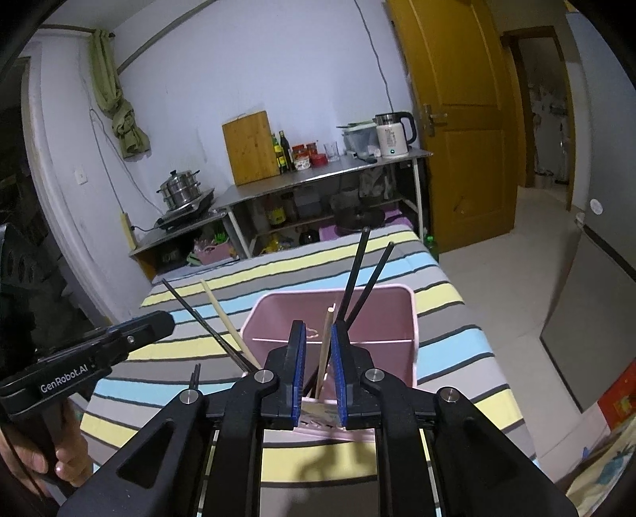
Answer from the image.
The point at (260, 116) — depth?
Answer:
1272 millimetres
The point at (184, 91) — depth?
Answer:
1139 millimetres
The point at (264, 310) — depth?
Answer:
239 millimetres
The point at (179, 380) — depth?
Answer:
336 millimetres
